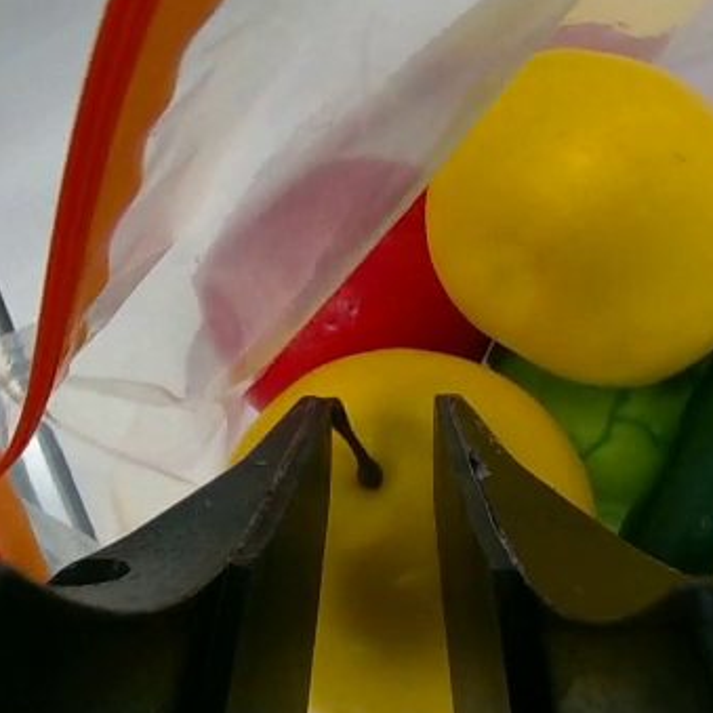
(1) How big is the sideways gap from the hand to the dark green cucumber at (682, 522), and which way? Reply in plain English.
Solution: Approximately 2.6 inches right.
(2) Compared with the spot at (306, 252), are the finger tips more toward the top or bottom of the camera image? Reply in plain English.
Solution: The finger tips are nearer the bottom of the camera image than the spot at (306, 252).
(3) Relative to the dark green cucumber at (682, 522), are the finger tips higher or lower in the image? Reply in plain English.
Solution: The finger tips are higher in the image.
